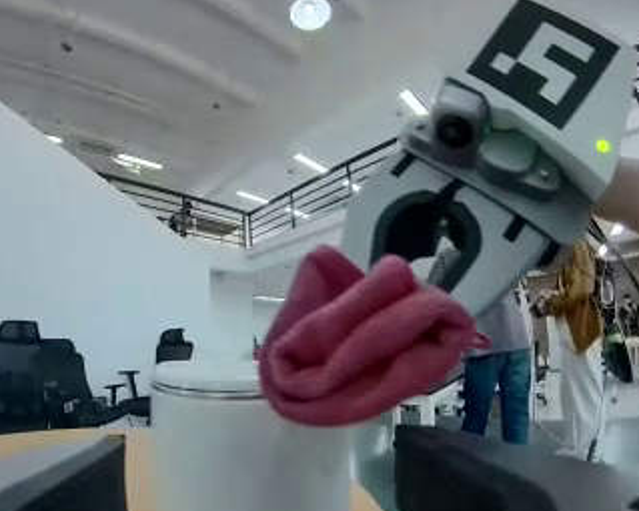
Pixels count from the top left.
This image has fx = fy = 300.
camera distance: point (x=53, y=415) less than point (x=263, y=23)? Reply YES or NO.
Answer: YES.
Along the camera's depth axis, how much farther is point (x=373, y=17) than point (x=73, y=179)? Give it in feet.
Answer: 8.0 ft.
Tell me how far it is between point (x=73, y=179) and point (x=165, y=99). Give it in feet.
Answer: 15.0 ft.
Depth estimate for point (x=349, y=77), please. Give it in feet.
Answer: 18.6 ft.
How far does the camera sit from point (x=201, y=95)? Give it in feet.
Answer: 20.5 ft.
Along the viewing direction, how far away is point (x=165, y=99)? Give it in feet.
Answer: 19.9 ft.
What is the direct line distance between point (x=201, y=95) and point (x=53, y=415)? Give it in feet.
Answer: 22.5 ft.
